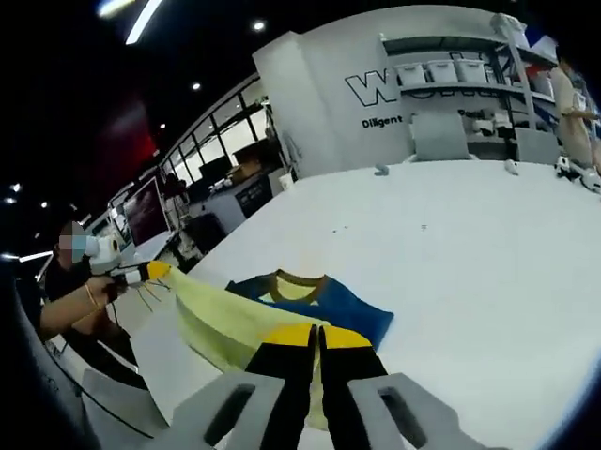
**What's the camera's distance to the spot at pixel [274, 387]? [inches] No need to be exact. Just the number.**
2

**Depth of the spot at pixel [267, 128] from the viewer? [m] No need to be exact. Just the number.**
2.70

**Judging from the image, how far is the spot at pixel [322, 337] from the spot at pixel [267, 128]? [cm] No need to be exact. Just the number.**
314

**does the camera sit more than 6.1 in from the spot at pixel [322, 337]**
no

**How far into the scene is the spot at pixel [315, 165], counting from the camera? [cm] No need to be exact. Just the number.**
278

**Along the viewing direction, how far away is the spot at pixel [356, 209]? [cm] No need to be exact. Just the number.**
61

